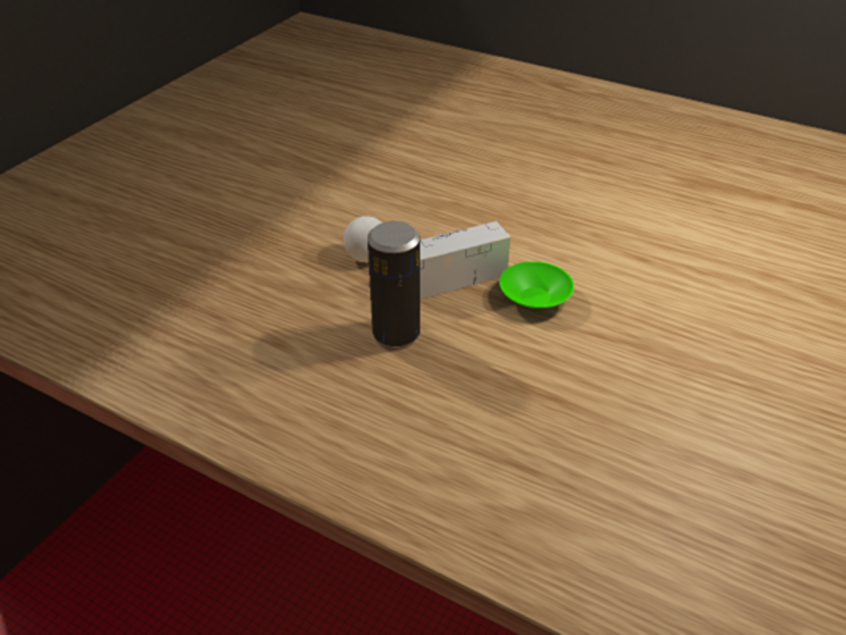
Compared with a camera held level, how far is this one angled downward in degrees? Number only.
40

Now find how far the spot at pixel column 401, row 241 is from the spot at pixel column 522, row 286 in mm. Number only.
210

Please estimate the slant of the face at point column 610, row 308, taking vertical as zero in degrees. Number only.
90

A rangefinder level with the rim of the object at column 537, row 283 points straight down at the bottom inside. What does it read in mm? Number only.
20

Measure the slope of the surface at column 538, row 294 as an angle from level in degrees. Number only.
2

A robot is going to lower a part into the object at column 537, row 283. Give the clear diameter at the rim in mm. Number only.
80

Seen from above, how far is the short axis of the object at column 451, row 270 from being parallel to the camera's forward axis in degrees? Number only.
23

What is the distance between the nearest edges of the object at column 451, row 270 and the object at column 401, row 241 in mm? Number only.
35

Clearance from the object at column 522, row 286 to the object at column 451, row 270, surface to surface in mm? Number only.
9

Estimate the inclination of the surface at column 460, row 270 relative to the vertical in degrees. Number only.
0

